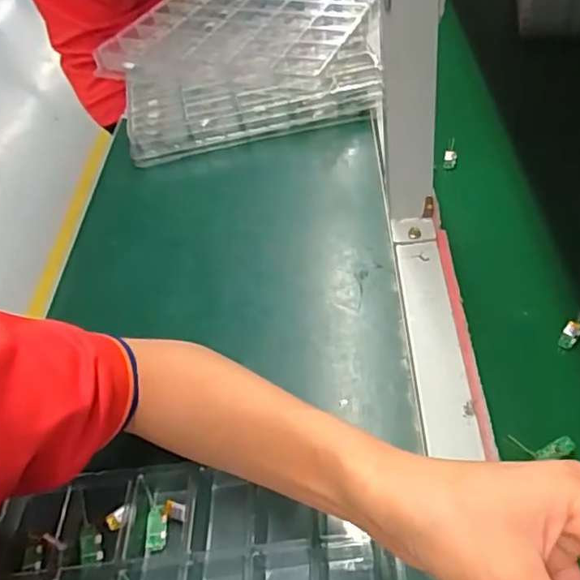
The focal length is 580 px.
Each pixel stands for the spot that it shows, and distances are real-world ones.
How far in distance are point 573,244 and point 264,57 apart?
0.482 meters

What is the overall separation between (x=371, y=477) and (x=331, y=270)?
0.290 metres

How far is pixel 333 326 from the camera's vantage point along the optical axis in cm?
47.0

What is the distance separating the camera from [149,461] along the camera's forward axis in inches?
15.45

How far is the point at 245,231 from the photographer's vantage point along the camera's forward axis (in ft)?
1.883

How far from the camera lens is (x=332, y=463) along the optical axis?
257mm

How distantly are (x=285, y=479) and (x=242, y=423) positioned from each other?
0.124ft

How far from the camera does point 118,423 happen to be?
0.361 meters

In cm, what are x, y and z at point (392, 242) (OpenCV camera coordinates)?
(9.5, -4.3, 52.0)

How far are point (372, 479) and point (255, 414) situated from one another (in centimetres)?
8.5

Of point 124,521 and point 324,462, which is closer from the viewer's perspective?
point 324,462

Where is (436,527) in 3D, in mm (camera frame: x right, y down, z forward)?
(56, 91, 213)

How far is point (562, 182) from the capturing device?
2.336 feet

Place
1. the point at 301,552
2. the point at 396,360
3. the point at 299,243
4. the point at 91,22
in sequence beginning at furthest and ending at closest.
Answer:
the point at 91,22, the point at 299,243, the point at 396,360, the point at 301,552

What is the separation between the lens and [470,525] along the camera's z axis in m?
0.208

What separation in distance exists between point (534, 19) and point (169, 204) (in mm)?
563

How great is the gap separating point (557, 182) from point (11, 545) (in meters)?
0.681

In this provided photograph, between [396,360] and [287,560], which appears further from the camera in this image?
[396,360]

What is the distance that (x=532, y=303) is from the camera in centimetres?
47.0

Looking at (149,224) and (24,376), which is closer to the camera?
(24,376)

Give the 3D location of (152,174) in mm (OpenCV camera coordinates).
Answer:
(-139, -122, 657)

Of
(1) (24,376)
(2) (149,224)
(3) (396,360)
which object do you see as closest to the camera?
(1) (24,376)

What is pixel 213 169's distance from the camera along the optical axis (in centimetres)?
64.4
